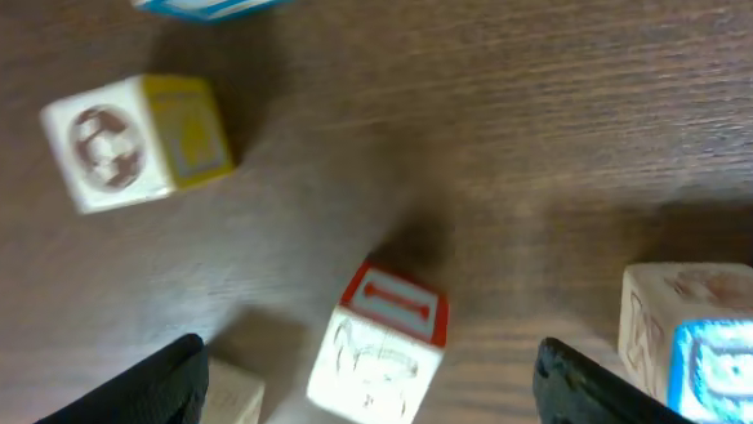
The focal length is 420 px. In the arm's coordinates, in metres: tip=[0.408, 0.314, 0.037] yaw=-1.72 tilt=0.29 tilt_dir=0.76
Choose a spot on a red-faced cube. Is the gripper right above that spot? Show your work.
Red-faced cube: at (397, 302)
Spot straight below the gripper: (376, 336)
Gap right in the image ~ 0.003 m
Gap up in the image ~ 0.003 m
Image right, in the arm's axes = (cos(yaw), sin(yaw)) = (cos(-1.72), sin(-1.72)) = (-0.149, -0.989)
Image up, in the arm's axes = (-sin(yaw), cos(yaw)) = (0.989, -0.149)
Move = gap right * image right + gap up * image up = 0.003 * (-0.149, -0.989) + 0.003 * (0.989, -0.149) = (0.003, -0.003) m
New position = tip + move = (0.408, 0.314) + (0.003, -0.003) = (0.411, 0.311) m
Distance to move = sqrt(0.003**2 + (-0.003)**2) = 0.004 m
Lined up (within 0.02 m)? 0.004 < 0.02, so yes
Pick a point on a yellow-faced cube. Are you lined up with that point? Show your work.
Yellow-faced cube: at (134, 143)
Spot straight below the gripper: (376, 336)
Gap right in the image ~ -0.063 m
Gap up in the image ~ 0.046 m
Image right, in the arm's axes = (cos(yaw), sin(yaw)) = (cos(-1.72), sin(-1.72)) = (-0.149, -0.989)
Image up, in the arm's axes = (-sin(yaw), cos(yaw)) = (0.989, -0.149)
Move = gap right * image right + gap up * image up = -0.063 * (-0.149, -0.989) + 0.046 * (0.989, -0.149) = (0.055, 0.055) m
New position = tip + move = (0.408, 0.314) + (0.055, 0.055) = (0.463, 0.369) m
Distance to move = sqrt(0.055**2 + 0.055**2) = 0.078 m
Lined up (within 0.02 m)? 0.078 >= 0.02, so no
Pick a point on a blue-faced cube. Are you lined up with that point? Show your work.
Blue-faced cube: at (714, 362)
Spot straight below the gripper: (376, 336)
Gap right in the image ~ 0.071 m
Gap up in the image ~ 0.005 m, after correcting for the viewing angle (in raw pixels, the point is below the landing spot)
Image right, in the arm's axes = (cos(yaw), sin(yaw)) = (cos(-1.72), sin(-1.72)) = (-0.149, -0.989)
Image up, in the arm's axes = (-sin(yaw), cos(yaw)) = (0.989, -0.149)
Move = gap right * image right + gap up * image up = 0.071 * (-0.149, -0.989) + 0.005 * (0.989, -0.149) = (-0.006, -0.071) m
New position = tip + move = (0.408, 0.314) + (-0.006, -0.071) = (0.402, 0.243) m
Distance to move = sqrt((-0.006)**2 + (-0.071)**2) = 0.071 m
Lined up (within 0.02 m)? 0.071 >= 0.02, so no
